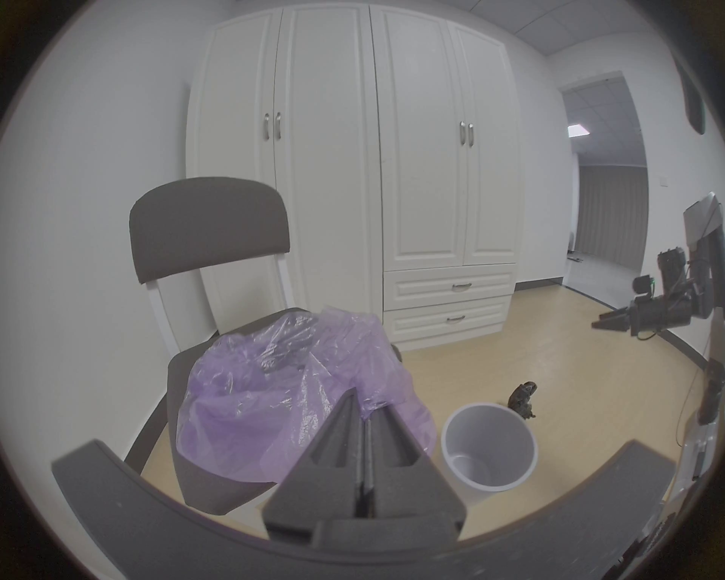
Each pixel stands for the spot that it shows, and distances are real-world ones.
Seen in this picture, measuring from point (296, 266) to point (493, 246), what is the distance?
0.934m

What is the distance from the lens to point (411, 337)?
969 mm

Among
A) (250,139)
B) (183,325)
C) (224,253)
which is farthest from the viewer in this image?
(183,325)

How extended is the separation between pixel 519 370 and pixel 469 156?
1027mm

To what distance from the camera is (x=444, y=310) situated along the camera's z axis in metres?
0.939

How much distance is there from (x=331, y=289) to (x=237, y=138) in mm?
719

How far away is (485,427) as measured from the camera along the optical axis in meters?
0.408

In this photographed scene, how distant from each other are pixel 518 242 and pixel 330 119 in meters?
1.072

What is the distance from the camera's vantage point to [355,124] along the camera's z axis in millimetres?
598

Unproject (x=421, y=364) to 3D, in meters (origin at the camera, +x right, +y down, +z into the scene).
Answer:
(0.288, 0.359, 0.901)

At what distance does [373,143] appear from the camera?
633mm

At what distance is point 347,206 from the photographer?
0.709 meters

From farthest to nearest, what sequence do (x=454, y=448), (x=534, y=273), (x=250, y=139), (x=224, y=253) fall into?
(x=534, y=273)
(x=250, y=139)
(x=454, y=448)
(x=224, y=253)

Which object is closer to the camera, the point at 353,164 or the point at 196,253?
the point at 196,253

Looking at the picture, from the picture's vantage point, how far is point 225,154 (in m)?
0.557

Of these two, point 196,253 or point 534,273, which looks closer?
point 196,253

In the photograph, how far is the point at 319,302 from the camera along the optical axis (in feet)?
2.716

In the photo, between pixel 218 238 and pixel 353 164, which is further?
pixel 353 164

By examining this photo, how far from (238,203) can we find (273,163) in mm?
341

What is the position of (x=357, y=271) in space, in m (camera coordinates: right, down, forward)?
(-0.022, -0.081, 0.806)

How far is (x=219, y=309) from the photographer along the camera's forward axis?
0.762m

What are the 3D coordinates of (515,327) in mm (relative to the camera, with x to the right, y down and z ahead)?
(1033, 247, 1097)

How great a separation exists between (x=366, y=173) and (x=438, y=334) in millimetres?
841
